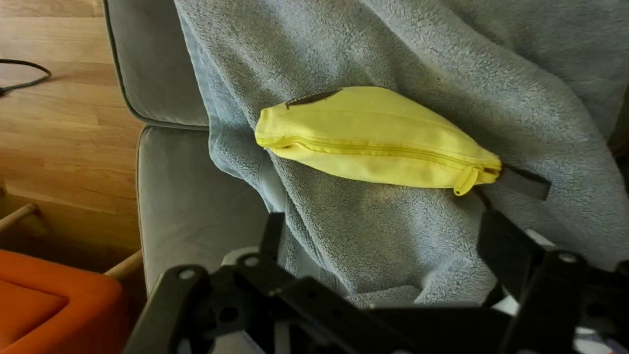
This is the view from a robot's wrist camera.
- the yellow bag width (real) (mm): 81
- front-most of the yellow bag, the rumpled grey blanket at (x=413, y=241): yellow bag
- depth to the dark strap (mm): 258
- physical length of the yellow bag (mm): 194
